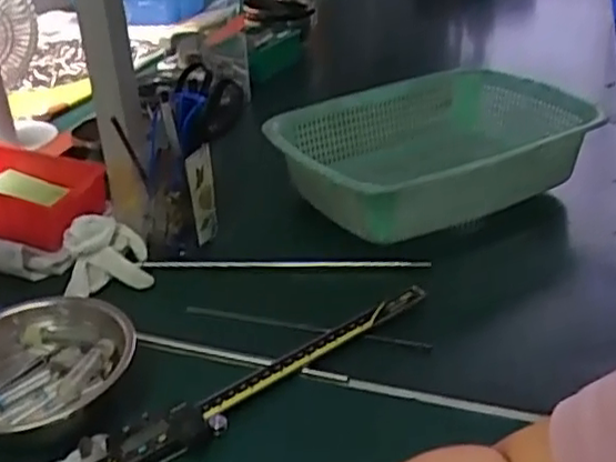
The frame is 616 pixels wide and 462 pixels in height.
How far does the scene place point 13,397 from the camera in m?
0.458

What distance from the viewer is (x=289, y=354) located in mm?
506

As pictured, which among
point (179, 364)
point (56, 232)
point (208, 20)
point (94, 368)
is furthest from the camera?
point (208, 20)

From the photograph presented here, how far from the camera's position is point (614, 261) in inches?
23.79

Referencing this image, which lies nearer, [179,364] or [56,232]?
[179,364]

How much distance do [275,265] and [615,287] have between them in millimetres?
274

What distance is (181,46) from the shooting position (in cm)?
90.5

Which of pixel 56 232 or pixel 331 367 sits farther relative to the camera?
pixel 56 232

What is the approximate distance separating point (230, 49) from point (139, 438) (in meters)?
0.621

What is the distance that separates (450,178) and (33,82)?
0.671 metres

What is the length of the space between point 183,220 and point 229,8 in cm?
70.6

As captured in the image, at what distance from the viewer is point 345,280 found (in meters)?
0.624

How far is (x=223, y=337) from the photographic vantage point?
1.730ft

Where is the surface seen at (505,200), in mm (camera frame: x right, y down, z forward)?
(180, -28, 660)

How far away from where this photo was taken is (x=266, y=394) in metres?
0.476

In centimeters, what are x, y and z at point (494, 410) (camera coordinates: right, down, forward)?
(11.9, 11.5, 46.3)

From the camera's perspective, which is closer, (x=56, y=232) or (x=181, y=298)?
(x=181, y=298)

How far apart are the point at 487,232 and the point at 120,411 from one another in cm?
36.6

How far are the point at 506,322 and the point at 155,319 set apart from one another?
0.277 m

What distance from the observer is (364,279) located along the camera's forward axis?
0.621m

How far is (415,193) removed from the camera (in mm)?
590

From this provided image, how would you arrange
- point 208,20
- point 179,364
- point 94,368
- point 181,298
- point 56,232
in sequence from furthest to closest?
point 208,20 > point 56,232 > point 181,298 > point 179,364 > point 94,368

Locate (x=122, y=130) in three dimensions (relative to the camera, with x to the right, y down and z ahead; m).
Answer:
(-0.146, -0.079, 0.561)
